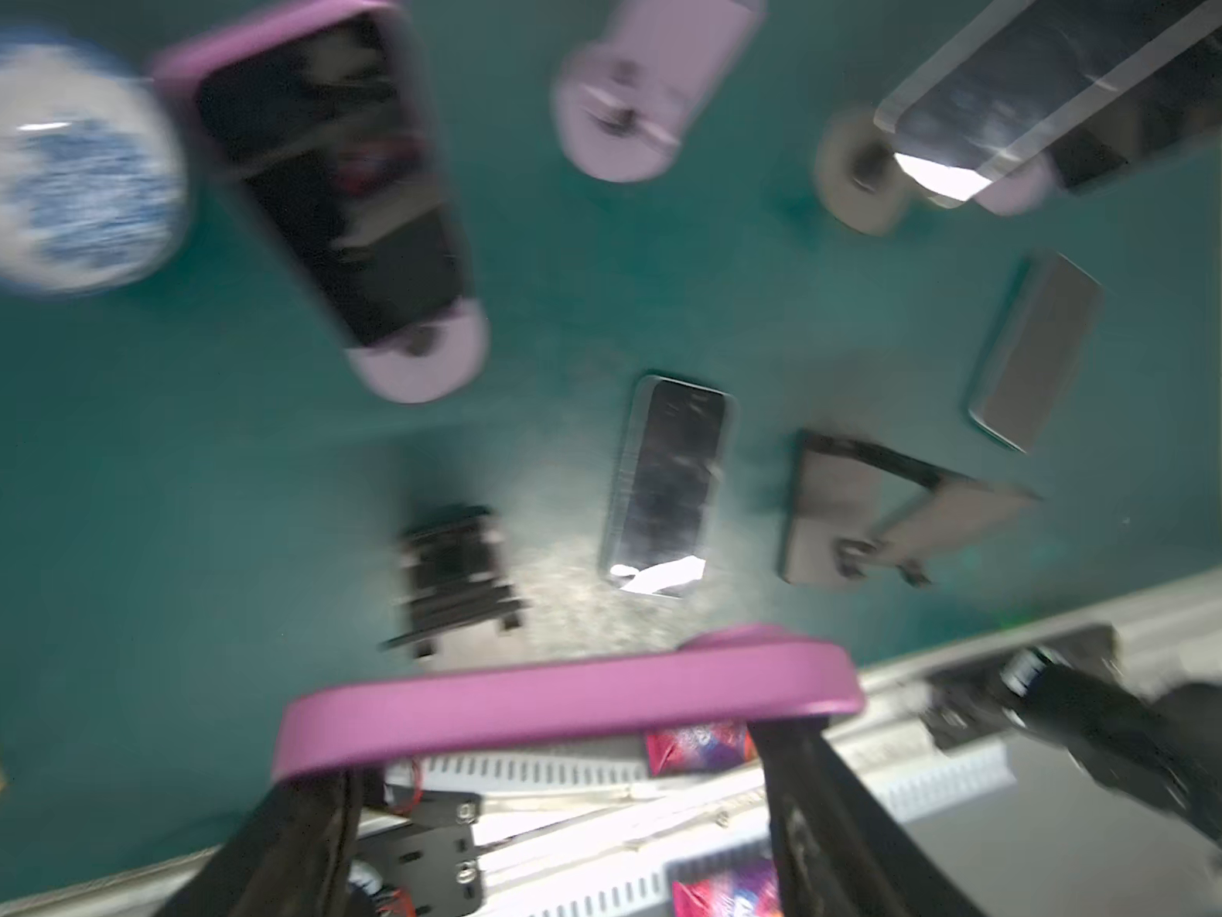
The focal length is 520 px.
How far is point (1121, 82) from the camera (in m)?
0.283
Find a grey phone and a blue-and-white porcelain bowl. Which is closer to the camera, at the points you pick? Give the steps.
Grey phone: pixel (1027, 372), depth ≈ 43.5 cm
Blue-and-white porcelain bowl: pixel (32, 152), depth ≈ 27.5 cm
Comparison: 27.5 < 43.5
Closer: blue-and-white porcelain bowl
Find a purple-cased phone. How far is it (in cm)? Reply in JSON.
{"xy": [295, 88], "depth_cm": 15.8}
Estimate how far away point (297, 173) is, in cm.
17.9
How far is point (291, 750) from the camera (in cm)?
6.5
